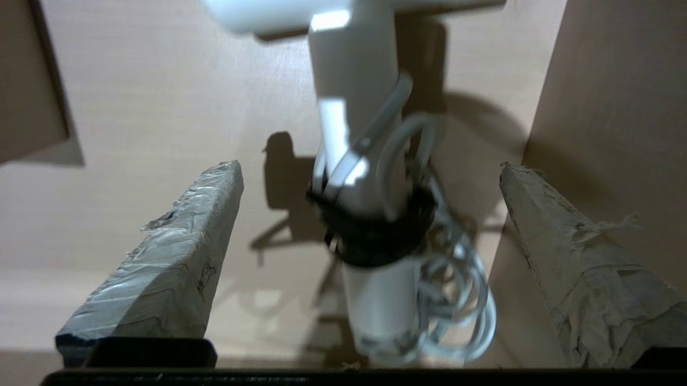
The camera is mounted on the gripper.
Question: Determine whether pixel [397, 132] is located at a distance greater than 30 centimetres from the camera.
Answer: no

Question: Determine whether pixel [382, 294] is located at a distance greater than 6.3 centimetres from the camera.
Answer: yes

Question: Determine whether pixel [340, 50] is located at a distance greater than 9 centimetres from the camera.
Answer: yes

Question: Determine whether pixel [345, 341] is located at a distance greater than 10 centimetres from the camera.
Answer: yes

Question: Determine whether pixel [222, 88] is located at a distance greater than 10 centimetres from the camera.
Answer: yes

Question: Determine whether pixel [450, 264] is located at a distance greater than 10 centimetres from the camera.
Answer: yes

